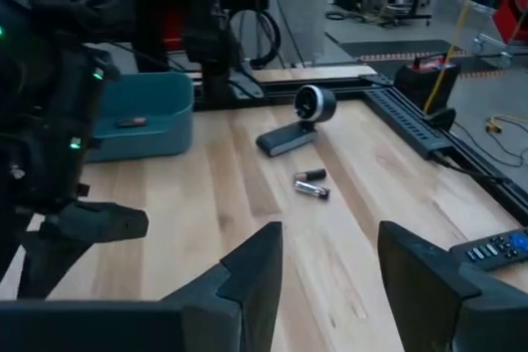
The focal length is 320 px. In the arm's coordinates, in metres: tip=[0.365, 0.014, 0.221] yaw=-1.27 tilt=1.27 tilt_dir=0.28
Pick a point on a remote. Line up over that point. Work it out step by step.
Remote: at (511, 247)
Going straight down, the gripper lands: below the picture
Error right in the picture ≈ 0.259 m
Error up in the picture ≈ 0.184 m
Picture right, in the arm's axes = (cos(yaw), sin(yaw)) = (cos(-1.27), sin(-1.27)) = (0.296, -0.955)
Picture up, in the arm's axes = (-sin(yaw), cos(yaw)) = (0.955, 0.296)
Move = error right * picture right + error up * picture up = 0.259 * (0.296, -0.955) + 0.184 * (0.955, 0.296) = (0.252, -0.193) m
New position = tip + move = (0.365, 0.014) + (0.252, -0.193) = (0.617, -0.179) m
Length of the move = sqrt(0.252^2 + (-0.193)^2) = 0.317 m
Already lined up (within 0.02 m)? 0.317 >= 0.02, so no
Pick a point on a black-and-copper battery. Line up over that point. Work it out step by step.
Black-and-copper battery: at (316, 190)
Going straight down, the gripper lands: below the picture
Error right in the picture ≈ 0.025 m
Error up in the picture ≈ 0.278 m
Picture right, in the arm's axes = (cos(yaw), sin(yaw)) = (cos(-1.27), sin(-1.27)) = (0.296, -0.955)
Picture up, in the arm's axes = (-sin(yaw), cos(yaw)) = (0.955, 0.296)
Move = error right * picture right + error up * picture up = 0.025 * (0.296, -0.955) + 0.278 * (0.955, 0.296) = (0.273, 0.058) m
New position = tip + move = (0.365, 0.014) + (0.273, 0.058) = (0.638, 0.072) m
Length of the move = sqrt(0.273^2 + 0.058^2) = 0.279 m
Already lined up (within 0.02 m)? 0.279 >= 0.02, so no
